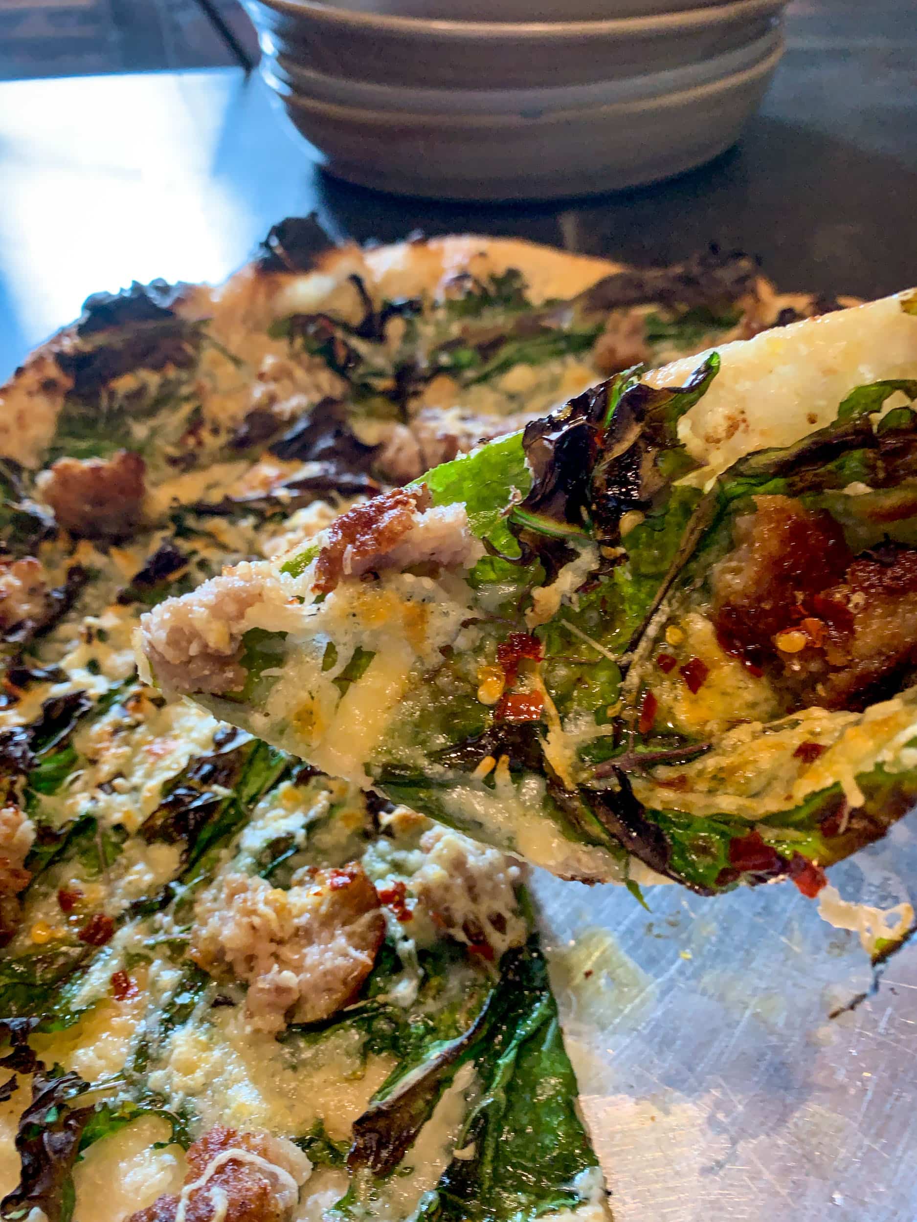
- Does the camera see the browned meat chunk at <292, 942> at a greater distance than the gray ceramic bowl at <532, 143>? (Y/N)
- N
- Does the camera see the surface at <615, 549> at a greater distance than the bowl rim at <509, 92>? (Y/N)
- N
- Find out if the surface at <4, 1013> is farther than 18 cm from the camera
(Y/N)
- Y
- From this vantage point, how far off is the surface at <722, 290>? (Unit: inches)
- 12.5 in
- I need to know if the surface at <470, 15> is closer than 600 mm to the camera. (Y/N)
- Y
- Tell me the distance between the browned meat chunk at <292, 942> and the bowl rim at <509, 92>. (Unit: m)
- 0.267 m
